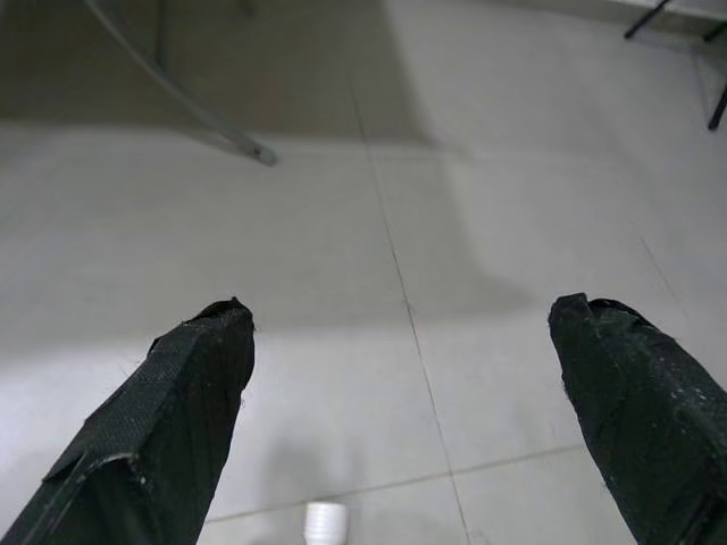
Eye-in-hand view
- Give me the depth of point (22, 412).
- 23.5 in.
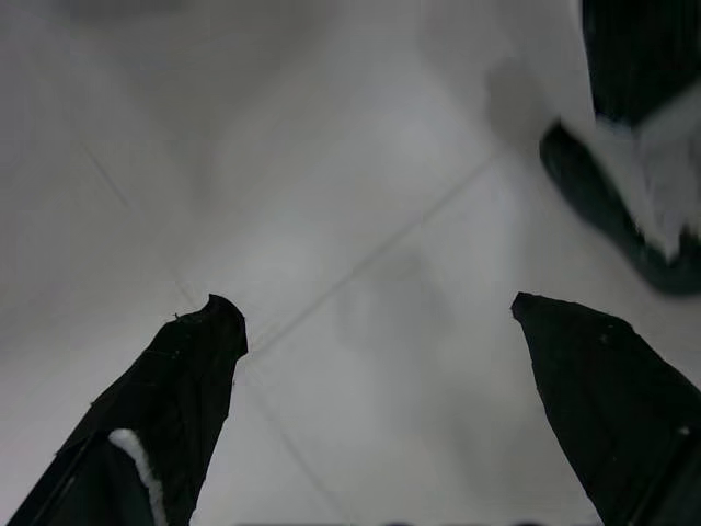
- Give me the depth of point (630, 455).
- 2.6 in.
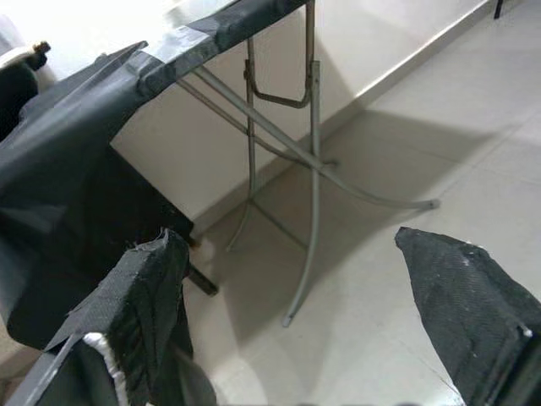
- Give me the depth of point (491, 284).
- 2.7 in.
